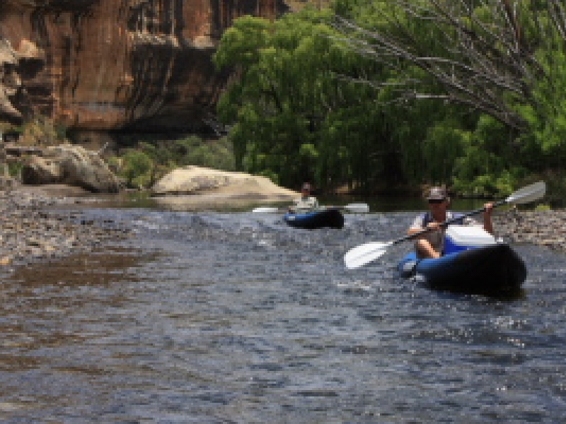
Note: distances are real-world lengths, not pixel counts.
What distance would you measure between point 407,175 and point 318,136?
496 cm

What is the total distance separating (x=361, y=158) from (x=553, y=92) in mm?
10418

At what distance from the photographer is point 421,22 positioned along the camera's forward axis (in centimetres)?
2737

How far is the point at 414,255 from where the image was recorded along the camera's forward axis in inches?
383

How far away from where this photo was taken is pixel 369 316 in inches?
286

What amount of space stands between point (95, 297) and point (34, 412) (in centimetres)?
393

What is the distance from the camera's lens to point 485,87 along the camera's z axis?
23.5 metres

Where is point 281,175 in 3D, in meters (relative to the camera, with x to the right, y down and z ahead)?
(-0.07, -1.55, 34.48)

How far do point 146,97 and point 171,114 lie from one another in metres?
3.20

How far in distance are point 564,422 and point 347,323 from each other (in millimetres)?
2912

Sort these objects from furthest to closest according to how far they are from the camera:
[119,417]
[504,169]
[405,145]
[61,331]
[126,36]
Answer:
1. [126,36]
2. [405,145]
3. [504,169]
4. [61,331]
5. [119,417]

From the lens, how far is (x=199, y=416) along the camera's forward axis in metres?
4.39

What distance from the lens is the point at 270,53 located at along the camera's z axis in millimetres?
33233

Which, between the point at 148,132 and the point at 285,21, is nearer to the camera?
the point at 285,21

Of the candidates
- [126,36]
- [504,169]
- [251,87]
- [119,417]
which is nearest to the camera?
[119,417]

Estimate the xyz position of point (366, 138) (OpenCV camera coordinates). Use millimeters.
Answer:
(3230, -2848, 31073)

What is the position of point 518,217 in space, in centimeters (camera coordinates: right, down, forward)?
(519, 12, 1769)

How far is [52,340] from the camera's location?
6200 millimetres

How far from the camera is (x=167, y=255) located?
12471 mm

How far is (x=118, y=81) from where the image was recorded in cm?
5442

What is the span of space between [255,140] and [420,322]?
28411mm

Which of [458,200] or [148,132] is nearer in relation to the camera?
[458,200]

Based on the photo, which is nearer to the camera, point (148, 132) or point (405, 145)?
point (405, 145)
